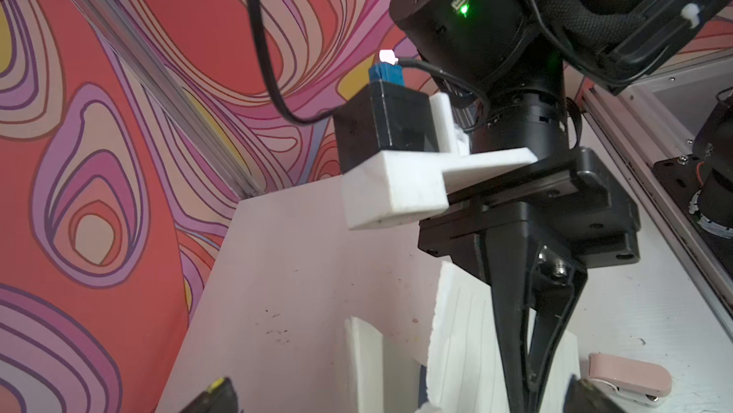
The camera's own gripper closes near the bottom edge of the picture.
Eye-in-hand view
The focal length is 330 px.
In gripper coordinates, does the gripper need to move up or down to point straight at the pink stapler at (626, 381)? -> To aim directly at the pink stapler at (626, 381), the end effector must shift, in its own frame, down.
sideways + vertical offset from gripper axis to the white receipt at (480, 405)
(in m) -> The in-plane displacement from the gripper axis to the white receipt at (480, 405) amounts to 0.033 m to the right and 0.038 m down.
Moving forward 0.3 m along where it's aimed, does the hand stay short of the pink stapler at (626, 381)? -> no
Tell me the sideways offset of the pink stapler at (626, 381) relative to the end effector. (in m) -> 0.214 m to the right to line up with the pink stapler at (626, 381).
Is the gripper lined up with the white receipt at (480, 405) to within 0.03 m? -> no
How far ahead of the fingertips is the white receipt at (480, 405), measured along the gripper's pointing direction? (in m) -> About 0.023 m along the axis.
